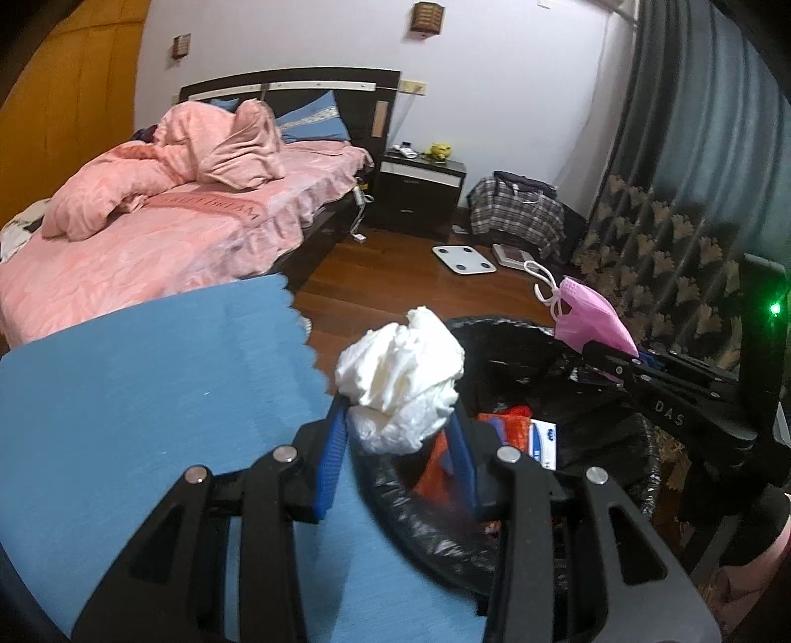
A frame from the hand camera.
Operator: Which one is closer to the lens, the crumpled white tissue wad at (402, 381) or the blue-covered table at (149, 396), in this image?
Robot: The crumpled white tissue wad is closer to the camera.
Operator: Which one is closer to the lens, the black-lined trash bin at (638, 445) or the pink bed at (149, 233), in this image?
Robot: The black-lined trash bin is closer to the camera.
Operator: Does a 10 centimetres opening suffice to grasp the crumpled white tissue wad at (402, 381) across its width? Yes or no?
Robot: Yes.
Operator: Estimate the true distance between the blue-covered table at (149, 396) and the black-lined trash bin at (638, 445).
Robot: I get 54.7 centimetres.
